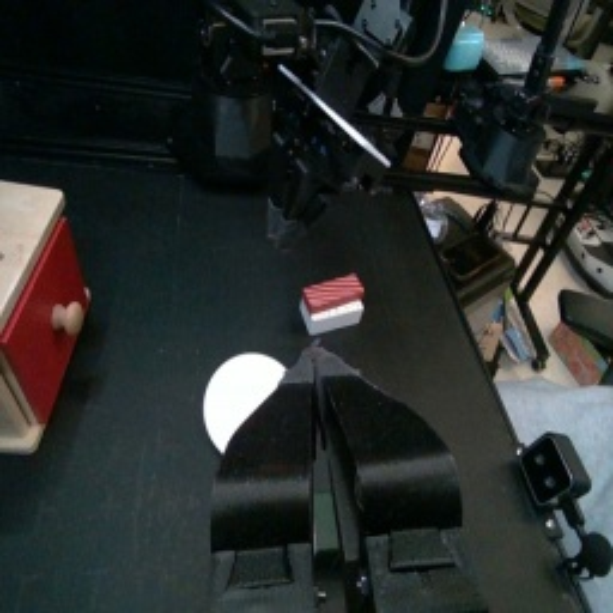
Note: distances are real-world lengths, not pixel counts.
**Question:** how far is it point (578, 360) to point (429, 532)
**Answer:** 165.2 centimeters

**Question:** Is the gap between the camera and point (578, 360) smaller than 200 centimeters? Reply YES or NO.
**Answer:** YES

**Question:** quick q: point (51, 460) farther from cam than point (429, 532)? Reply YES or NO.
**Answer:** YES

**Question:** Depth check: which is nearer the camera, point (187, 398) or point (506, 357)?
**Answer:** point (187, 398)

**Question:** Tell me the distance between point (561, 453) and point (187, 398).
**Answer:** 36.1 centimeters

